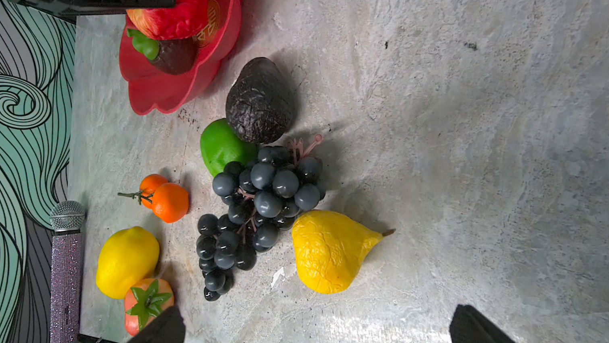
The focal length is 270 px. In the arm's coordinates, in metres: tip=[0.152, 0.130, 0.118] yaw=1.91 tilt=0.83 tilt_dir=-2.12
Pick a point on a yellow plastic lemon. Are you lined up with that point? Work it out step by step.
Yellow plastic lemon: at (127, 261)
Where the gripper would land if it went straight down: (406, 265)
Offset right in the image ≈ -0.322 m
Offset up in the image ≈ -0.022 m
Image right, in the arm's axes = (cos(yaw), sin(yaw)) = (cos(1.91), sin(1.91)) = (-0.333, 0.943)
Image up, in the arm's axes = (-sin(yaw), cos(yaw)) = (-0.943, -0.333)
Move = offset right × image right + offset up × image up = -0.322 × (-0.333, 0.943) + (-0.022) × (-0.943, -0.333) = (0.128, -0.296) m
Target = tip + move = (0.152, 0.130) + (0.128, -0.296) = (0.280, -0.166) m
Length of the move = √(0.128² + (-0.296)²) = 0.322 m
Lined up (within 0.02 m)? 0.322 ≥ 0.02, so no
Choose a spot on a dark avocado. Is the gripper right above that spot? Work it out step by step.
Dark avocado: at (259, 101)
Where the gripper would land if it went straight down: (406, 265)
Offset right in the image ≈ -0.094 m
Offset up in the image ≈ 0.114 m
Image right, in the arm's axes = (cos(yaw), sin(yaw)) = (cos(1.91), sin(1.91)) = (-0.333, 0.943)
Image up, in the arm's axes = (-sin(yaw), cos(yaw)) = (-0.943, -0.333)
Move = offset right × image right + offset up × image up = -0.094 × (-0.333, 0.943) + 0.114 × (-0.943, -0.333) = (-0.076, -0.127) m
Target = tip + move = (0.152, 0.130) + (-0.076, -0.127) = (0.076, 0.003) m
Length of the move = √((-0.076)² + (-0.127)²) = 0.148 m
Lined up (within 0.02 m)? 0.148 ≥ 0.02, so no
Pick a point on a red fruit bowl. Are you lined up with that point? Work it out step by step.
Red fruit bowl: at (159, 91)
Where the gripper would land if it went straight down: (406, 265)
Offset right in the image ≈ -0.301 m
Offset up in the image ≈ 0.178 m
Image right, in the arm's axes = (cos(yaw), sin(yaw)) = (cos(1.91), sin(1.91)) = (-0.333, 0.943)
Image up, in the arm's axes = (-sin(yaw), cos(yaw)) = (-0.943, -0.333)
Move = offset right × image right + offset up × image up = -0.301 × (-0.333, 0.943) + 0.178 × (-0.943, -0.333) = (-0.068, -0.343) m
Target = tip + move = (0.152, 0.130) + (-0.068, -0.343) = (0.084, -0.213) m
Length of the move = √((-0.068)² + (-0.343)²) = 0.350 m
Lined up (within 0.02 m)? 0.350 ≥ 0.02, so no
